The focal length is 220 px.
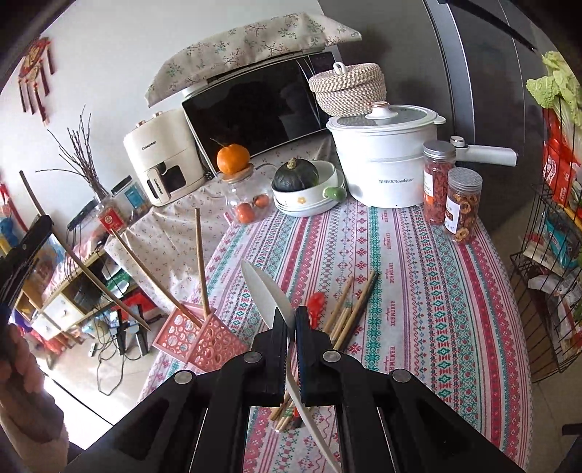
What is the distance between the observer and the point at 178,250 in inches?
28.48

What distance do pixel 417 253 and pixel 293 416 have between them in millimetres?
299

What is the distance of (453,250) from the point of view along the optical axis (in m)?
0.299

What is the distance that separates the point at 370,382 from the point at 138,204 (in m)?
0.825

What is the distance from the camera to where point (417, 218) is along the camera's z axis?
376mm

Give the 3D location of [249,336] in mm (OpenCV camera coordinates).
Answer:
(-65, 121, 319)

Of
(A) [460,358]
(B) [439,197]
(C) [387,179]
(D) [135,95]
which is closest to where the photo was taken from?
(A) [460,358]

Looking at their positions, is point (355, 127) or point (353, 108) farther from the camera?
point (353, 108)

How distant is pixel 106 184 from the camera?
71.0 centimetres

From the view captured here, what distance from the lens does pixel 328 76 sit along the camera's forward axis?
1.173 ft

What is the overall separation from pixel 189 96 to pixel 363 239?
556 millimetres

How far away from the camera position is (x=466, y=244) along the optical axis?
0.296 metres

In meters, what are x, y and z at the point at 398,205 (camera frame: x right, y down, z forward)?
(0.203, -0.097, 0.391)

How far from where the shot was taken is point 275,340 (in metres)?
0.093

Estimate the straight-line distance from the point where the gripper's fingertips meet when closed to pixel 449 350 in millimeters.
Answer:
215

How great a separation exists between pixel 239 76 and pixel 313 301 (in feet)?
1.843

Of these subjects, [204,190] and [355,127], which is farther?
[204,190]

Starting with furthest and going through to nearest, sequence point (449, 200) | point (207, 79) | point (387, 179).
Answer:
point (207, 79), point (387, 179), point (449, 200)

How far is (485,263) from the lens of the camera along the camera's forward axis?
256mm

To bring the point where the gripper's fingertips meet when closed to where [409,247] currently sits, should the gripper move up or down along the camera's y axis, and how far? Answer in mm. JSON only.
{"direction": "up", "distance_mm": 50}

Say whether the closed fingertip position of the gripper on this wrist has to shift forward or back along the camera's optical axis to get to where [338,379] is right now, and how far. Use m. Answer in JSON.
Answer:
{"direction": "back", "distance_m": 0.061}

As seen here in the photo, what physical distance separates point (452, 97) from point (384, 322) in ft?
1.783

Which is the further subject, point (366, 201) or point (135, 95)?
point (135, 95)

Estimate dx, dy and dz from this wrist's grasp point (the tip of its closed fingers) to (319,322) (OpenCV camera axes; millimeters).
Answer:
(37, 56, 172)

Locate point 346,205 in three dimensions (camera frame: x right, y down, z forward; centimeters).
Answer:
(11.8, -11.1, 47.2)

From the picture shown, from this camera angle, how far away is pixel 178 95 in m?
0.614

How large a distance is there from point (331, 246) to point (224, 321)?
0.230 m
